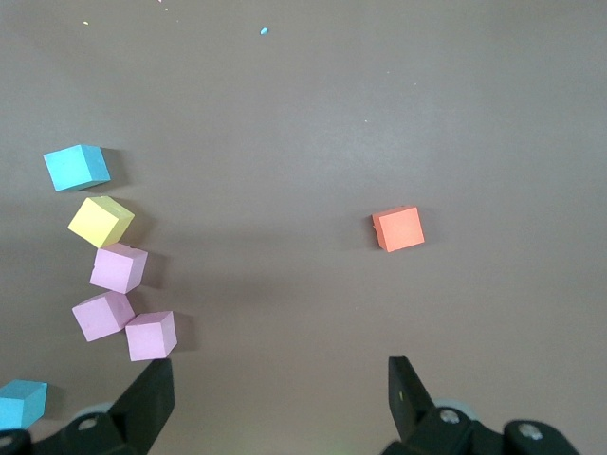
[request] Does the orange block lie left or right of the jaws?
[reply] For the orange block, it's right.
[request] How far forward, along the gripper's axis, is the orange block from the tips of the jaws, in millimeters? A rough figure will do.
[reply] About 415 mm.
